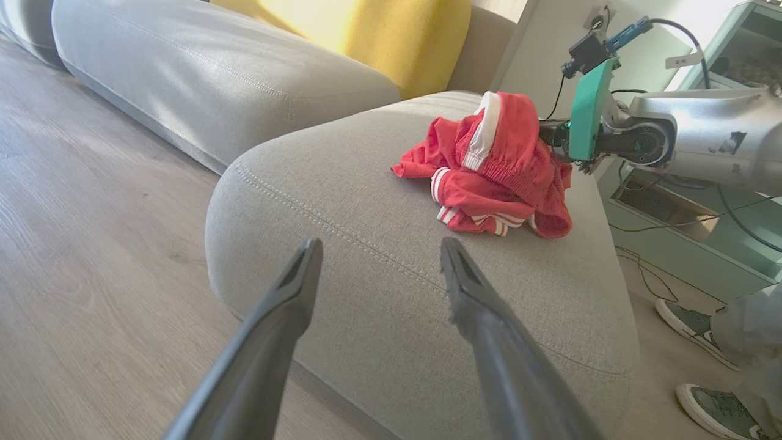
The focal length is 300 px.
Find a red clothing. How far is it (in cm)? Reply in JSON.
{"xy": [498, 175], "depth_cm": 30.8}
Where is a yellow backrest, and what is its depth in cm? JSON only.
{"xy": [400, 35], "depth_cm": 96.0}
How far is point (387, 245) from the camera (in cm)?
30.9
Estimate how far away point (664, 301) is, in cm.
92.5
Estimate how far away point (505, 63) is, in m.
1.199
